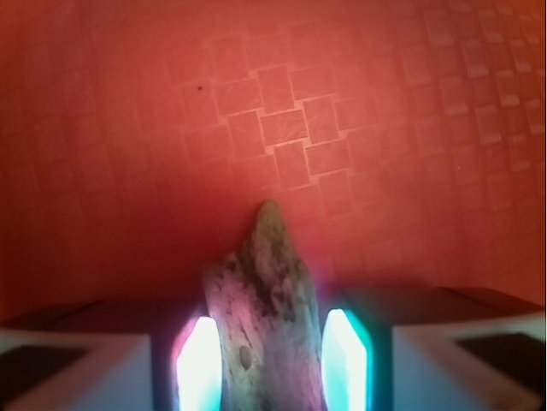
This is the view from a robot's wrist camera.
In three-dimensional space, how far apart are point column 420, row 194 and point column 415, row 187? Estimated: 0.2 cm.
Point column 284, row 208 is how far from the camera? Point column 284, row 208 sits about 6.2 cm away.
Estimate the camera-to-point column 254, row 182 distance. I'd estimate 6.1 cm.
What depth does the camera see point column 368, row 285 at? About 6.5 cm.
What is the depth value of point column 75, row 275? Roughly 6.0 cm from the viewpoint.
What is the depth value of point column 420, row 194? About 6.4 cm.
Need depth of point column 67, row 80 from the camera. 5.6 cm from the camera.
